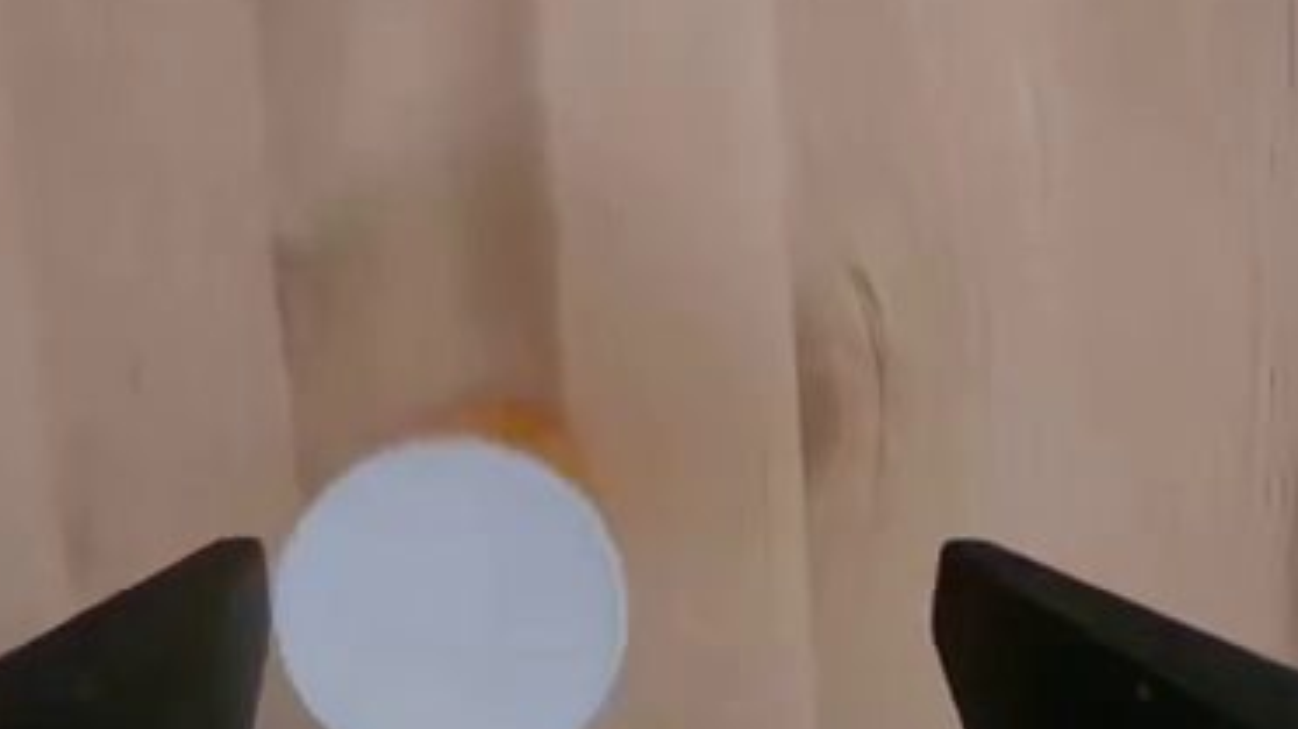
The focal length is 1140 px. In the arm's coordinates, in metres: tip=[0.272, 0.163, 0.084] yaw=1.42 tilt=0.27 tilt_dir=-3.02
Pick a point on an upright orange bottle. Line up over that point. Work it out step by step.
Upright orange bottle: at (444, 608)
Going straight down, the gripper lands at: (614, 504)
Error right in the image ≈ -0.021 m
Error up in the image ≈ -0.013 m
Image right, in the arm's axes = (cos(yaw), sin(yaw)) = (cos(1.42), sin(1.42)) = (0.150, 0.989)
Image up, in the arm's axes = (-sin(yaw), cos(yaw)) = (-0.989, 0.150)
Move = error right · image right + error up · image up = -0.021 · (0.150, 0.989) + (-0.013) · (-0.989, 0.150) = (0.010, -0.023) m
New position = tip + move = (0.272, 0.163) + (0.010, -0.023) = (0.282, 0.140) m
Distance to move = √(0.010² + (-0.023)²) = 0.025 m
Lined up to begin with (within 0.02 m)? 0.025 ≥ 0.02, so no
